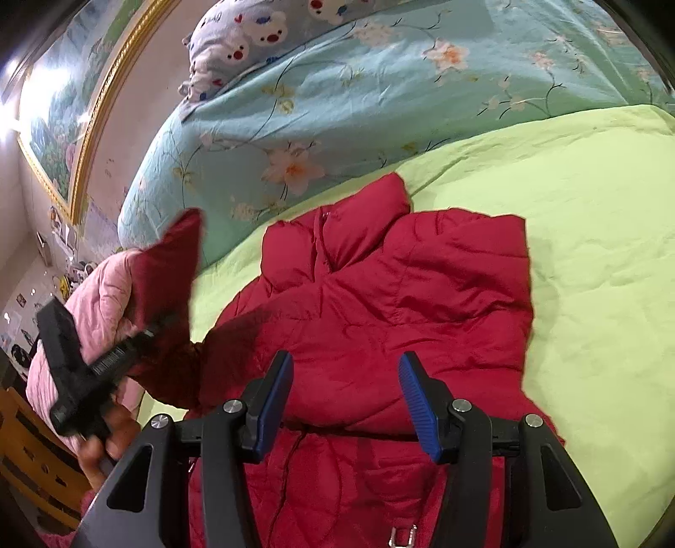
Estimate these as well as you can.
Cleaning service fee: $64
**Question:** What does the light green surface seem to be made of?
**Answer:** Soft fabric

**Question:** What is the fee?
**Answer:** The fee is $64.

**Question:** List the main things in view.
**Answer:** Red jacket, floral bedding, patterned pillow, framed picture, grippers

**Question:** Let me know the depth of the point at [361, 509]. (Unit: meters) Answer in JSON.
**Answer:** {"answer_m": 0.124}

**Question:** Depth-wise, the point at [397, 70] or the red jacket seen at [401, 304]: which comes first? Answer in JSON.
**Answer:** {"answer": "red jacket seen at [401, 304]"}

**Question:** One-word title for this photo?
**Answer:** Bedroom

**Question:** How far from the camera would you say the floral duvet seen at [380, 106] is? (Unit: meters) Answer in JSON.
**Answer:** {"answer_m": 0.303}

